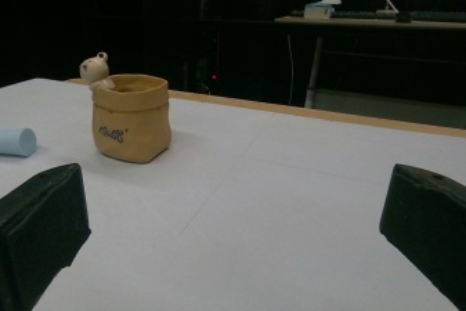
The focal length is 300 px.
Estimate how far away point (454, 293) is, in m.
0.067
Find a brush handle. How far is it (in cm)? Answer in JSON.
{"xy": [6, 141], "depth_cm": 31.6}
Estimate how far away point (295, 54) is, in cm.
162.6
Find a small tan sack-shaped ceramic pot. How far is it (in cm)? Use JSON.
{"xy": [132, 134], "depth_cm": 29.6}
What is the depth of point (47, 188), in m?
0.071
